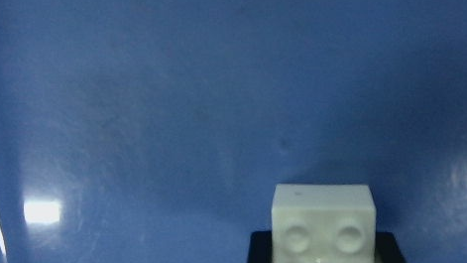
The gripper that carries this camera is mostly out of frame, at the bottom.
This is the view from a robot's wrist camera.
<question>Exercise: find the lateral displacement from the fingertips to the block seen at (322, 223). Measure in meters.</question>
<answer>left by 0.003</answer>
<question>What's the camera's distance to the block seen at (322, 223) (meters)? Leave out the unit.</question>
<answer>0.138</answer>
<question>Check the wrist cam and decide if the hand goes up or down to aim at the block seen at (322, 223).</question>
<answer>up</answer>
